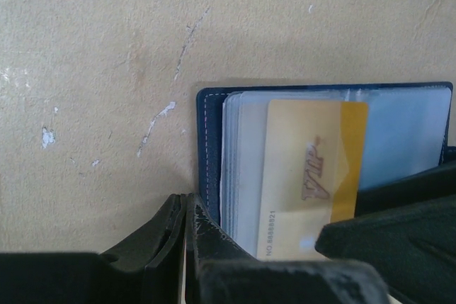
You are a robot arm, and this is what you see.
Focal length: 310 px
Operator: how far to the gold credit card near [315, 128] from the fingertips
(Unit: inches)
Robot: 2.8 inches.
